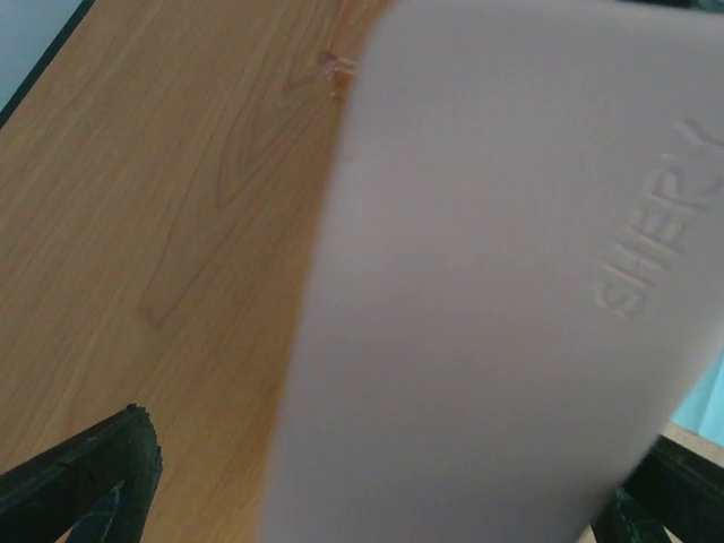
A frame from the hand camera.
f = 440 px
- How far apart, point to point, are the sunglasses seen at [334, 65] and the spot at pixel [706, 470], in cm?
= 31
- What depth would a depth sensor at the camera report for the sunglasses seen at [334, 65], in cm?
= 31
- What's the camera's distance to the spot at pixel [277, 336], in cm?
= 28
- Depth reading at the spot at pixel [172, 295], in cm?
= 30
